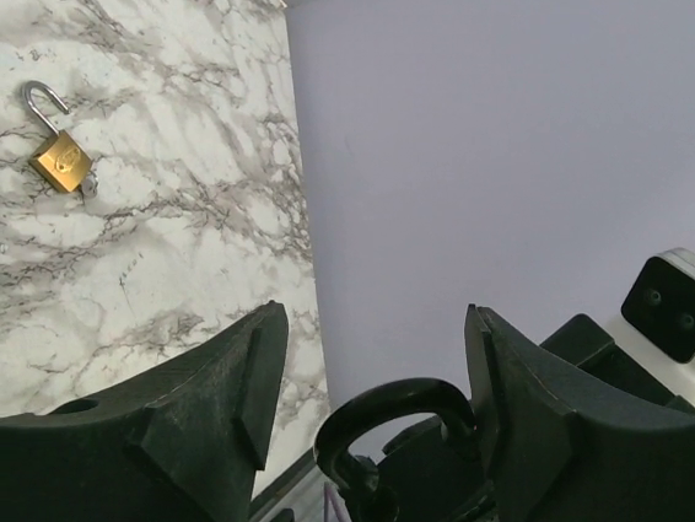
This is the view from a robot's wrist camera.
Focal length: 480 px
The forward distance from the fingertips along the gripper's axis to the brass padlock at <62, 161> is 0.190 m.
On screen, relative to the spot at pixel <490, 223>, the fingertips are lower.
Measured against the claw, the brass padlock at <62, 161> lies left.
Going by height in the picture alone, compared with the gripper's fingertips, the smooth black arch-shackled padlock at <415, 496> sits lower.
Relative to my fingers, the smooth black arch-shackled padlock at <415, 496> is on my right.
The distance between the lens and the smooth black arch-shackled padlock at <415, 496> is 0.139 m.
